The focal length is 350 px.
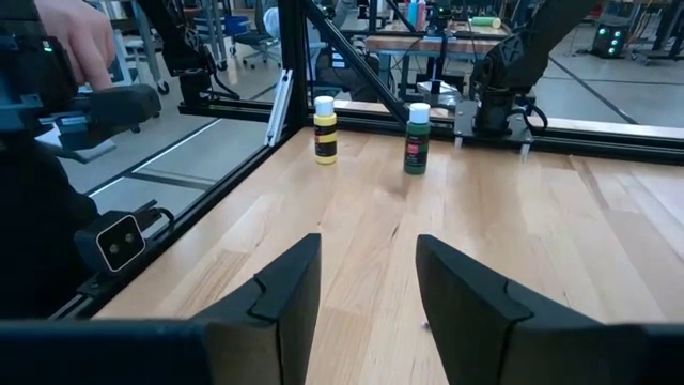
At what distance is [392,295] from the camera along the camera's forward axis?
1.032 ft

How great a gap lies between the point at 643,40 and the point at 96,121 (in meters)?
7.05

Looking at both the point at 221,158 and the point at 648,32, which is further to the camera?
the point at 648,32

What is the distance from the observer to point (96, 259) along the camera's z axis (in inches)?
12.24

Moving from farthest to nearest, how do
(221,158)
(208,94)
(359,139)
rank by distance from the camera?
(221,158) → (208,94) → (359,139)

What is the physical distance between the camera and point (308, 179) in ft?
1.66

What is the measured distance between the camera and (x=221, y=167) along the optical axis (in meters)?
2.34

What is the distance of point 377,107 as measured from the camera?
74.1cm

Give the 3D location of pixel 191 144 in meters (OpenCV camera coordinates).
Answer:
(-1.148, -0.347, 2.676)

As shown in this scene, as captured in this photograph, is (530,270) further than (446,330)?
Yes

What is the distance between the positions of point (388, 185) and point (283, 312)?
433 millimetres

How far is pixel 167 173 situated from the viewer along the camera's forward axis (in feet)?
7.45

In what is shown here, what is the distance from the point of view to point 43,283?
31.3 cm

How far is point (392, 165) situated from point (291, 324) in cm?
48.6

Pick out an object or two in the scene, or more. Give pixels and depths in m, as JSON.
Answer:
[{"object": "green bottle", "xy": [416, 139], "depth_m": 0.487}, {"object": "yellow bottle", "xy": [325, 131], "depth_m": 0.517}]

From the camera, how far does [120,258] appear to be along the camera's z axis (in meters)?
0.33

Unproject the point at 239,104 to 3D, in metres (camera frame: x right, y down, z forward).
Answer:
(-0.216, -0.184, 0.746)

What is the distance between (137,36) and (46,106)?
3.82 meters
